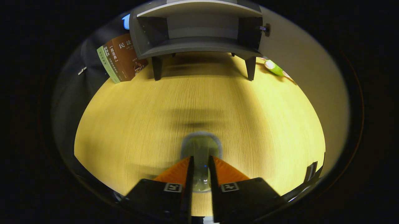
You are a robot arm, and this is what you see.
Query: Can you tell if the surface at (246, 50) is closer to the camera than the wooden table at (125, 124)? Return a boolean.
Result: True
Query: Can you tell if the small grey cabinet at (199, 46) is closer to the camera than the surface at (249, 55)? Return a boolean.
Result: True
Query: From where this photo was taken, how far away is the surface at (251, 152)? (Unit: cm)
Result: It's 18.4 centimeters away.
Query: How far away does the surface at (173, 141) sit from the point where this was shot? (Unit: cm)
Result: The camera is 20.5 centimeters from the surface at (173, 141).
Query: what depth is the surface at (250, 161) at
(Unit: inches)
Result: 6.8 inches from the camera.
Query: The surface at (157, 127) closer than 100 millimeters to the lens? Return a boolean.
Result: False
